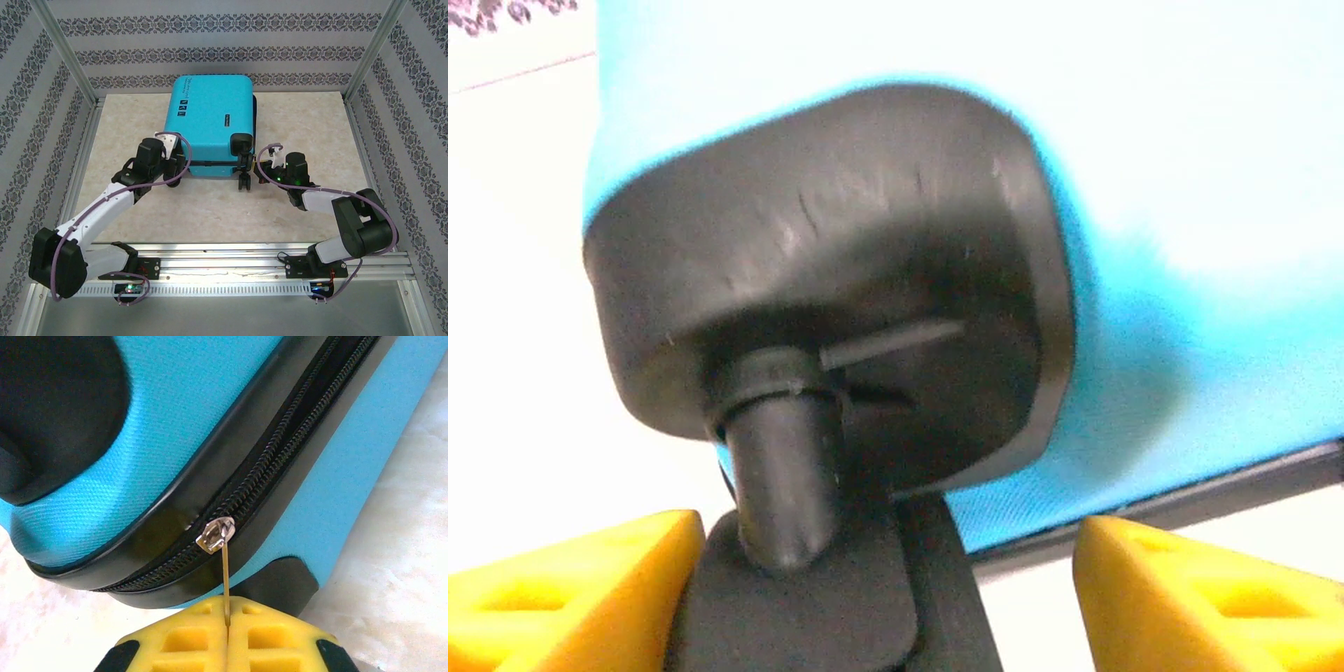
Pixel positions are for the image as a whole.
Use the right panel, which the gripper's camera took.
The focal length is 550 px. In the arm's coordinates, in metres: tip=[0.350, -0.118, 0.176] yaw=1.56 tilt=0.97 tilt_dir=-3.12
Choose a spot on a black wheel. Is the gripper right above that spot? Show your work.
Black wheel: pixel (803, 559)
Where the gripper would land: (891, 541)
Offset right in the picture ≈ -0.010 m
Offset up in the picture ≈ -0.006 m
Picture right, in the arm's axes = (cos(yaw), sin(yaw)) = (cos(1.56), sin(1.56)) = (0.011, 1.000)
Picture up, in the arm's axes = (-sin(yaw), cos(yaw)) = (-1.000, 0.011)
Move = offset right × picture right + offset up × picture up = -0.010 × (0.011, 1.000) + (-0.006) × (-1.000, 0.011) = (0.006, -0.010) m
Target = tip + move = (0.350, -0.118) + (0.006, -0.010) = (0.356, -0.128) m
Distance to move = √(0.006² + (-0.010)²) = 0.012 m
Lined up (within 0.02 m)? 0.012 < 0.02, so yes
